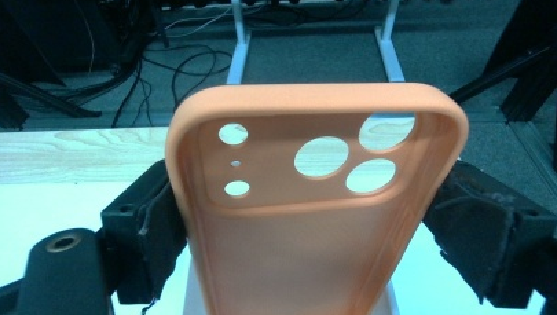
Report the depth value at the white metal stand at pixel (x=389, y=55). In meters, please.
That's 1.454 meters.
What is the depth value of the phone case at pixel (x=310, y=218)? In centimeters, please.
It's 8.8 centimeters away.
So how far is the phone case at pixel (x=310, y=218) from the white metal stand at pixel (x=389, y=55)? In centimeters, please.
It's about 155.4 centimeters.
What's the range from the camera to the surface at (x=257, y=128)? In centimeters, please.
7.0 centimeters.
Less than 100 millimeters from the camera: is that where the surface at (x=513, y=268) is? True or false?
True
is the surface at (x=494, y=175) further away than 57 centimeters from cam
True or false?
True
